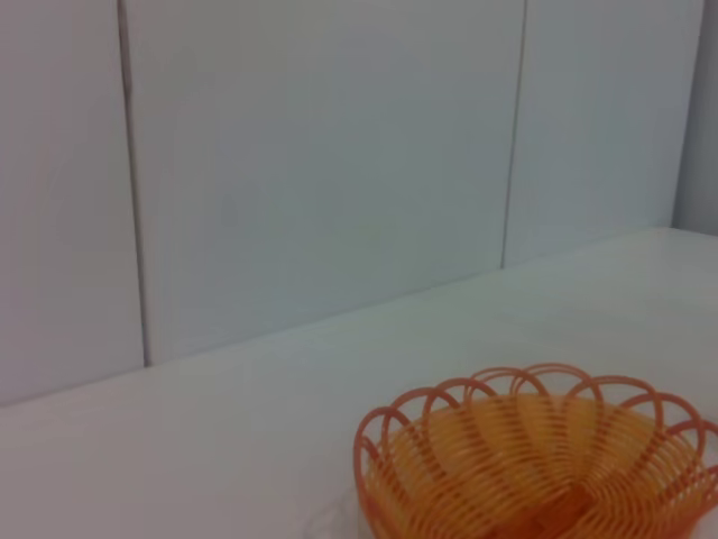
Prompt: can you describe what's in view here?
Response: an orange woven basket with a looped rim sits on a plain white surface, partly cut off at the bottom right of the photo. behind it is a pale wall made of flat panels with thin dark seams between them. the rest of the surface looks mostly empty.

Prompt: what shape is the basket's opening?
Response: rounded, with a scalloped edge

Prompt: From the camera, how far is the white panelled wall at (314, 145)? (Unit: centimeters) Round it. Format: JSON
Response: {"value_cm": 51}

